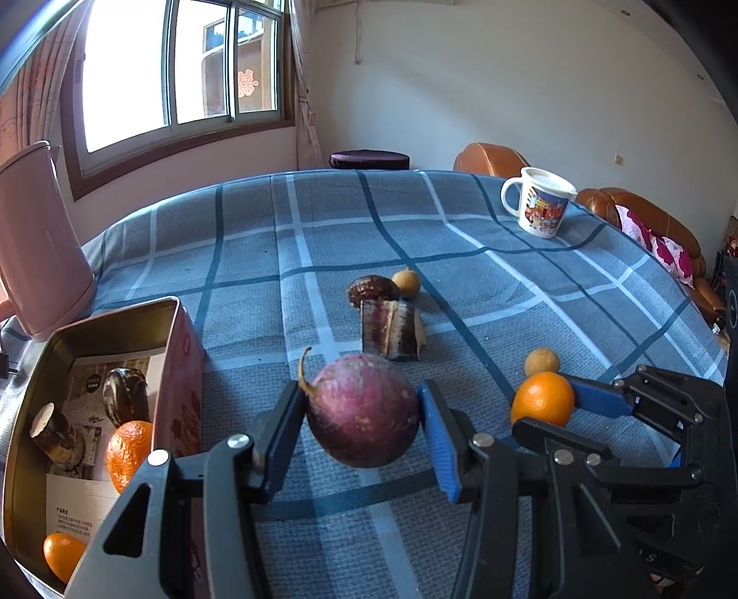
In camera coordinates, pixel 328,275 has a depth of 26.4 cm.
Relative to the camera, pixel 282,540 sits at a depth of 9.7 cm.
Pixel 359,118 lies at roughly 202.9 cm from the camera.
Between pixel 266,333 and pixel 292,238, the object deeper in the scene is pixel 292,238.
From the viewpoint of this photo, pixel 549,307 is 22.2 cm away.
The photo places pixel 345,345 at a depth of 19.7 cm.
